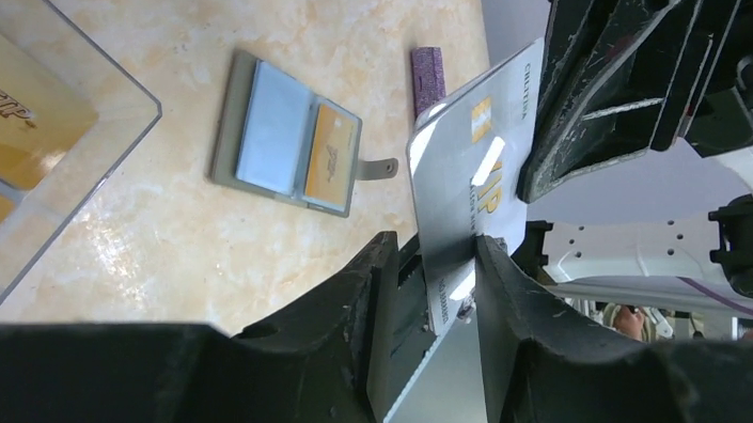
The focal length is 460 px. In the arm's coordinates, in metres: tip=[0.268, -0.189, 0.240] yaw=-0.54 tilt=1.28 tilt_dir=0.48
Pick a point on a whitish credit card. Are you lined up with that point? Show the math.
Whitish credit card: at (475, 176)
Where the gripper would land if lowered straight down: (88, 237)
Offset right in the image ≈ -0.015 m (measured parallel to the ground, though from here the point appears right of the landing spot)
Offset up in the image ≈ 0.020 m
Image right, in the arm's axes = (cos(yaw), sin(yaw)) = (cos(-0.54), sin(-0.54)) = (0.858, -0.514)
Image up, in the arm's axes = (-sin(yaw), cos(yaw)) = (0.514, 0.858)
Move = offset right × image right + offset up × image up = -0.015 × (0.858, -0.514) + 0.020 × (0.514, 0.858) = (-0.003, 0.025) m
New position = tip + move = (0.268, -0.189) + (-0.003, 0.025) = (0.265, -0.164) m
Distance to move = √((-0.003)² + 0.025²) = 0.025 m
Lined up (within 0.02 m)? 0.025 ≥ 0.02, so no
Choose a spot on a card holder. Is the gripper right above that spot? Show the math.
Card holder: at (287, 132)
Where the gripper would land if lowered straight down: (88, 237)
Offset right in the image ≈ 0.137 m
Offset up in the image ≈ 0.083 m
Image right, in the arm's axes = (cos(yaw), sin(yaw)) = (cos(-0.54), sin(-0.54)) = (0.858, -0.514)
Image up, in the arm's axes = (-sin(yaw), cos(yaw)) = (0.514, 0.858)
Move = offset right × image right + offset up × image up = 0.137 × (0.858, -0.514) + 0.083 × (0.514, 0.858) = (0.160, 0.001) m
New position = tip + move = (0.268, -0.189) + (0.160, 0.001) = (0.428, -0.188) m
Distance to move = √(0.160² + 0.001²) = 0.160 m
Lined up (within 0.02 m)? 0.160 ≥ 0.02, so no
